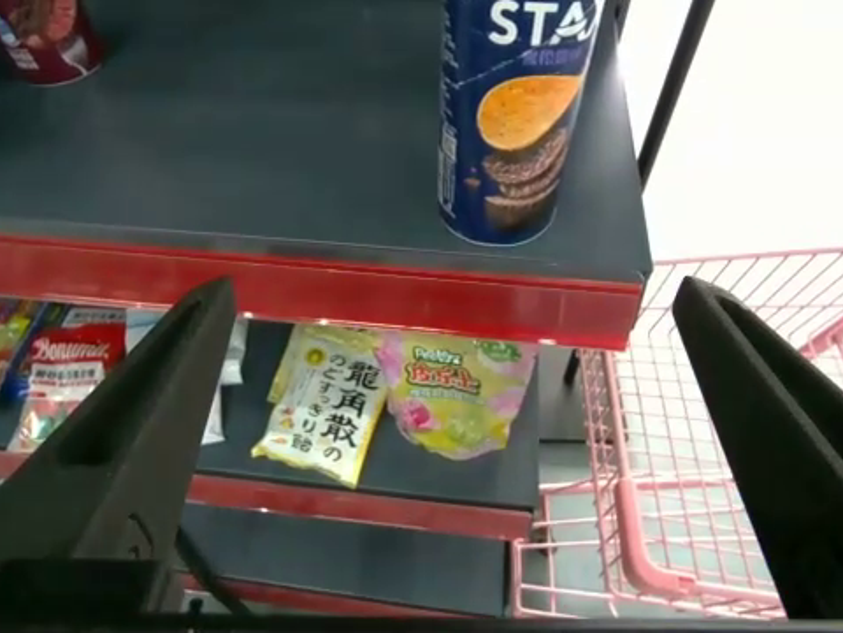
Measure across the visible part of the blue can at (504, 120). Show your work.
True size ≈ 5.7 cm
Endpoints: (442, 118), (573, 123)
Size in the image = √((573 − 442)² + (123 − 118)²) = 131 px
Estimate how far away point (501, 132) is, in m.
0.245
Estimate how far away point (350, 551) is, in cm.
100.8
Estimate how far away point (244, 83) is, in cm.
41.7
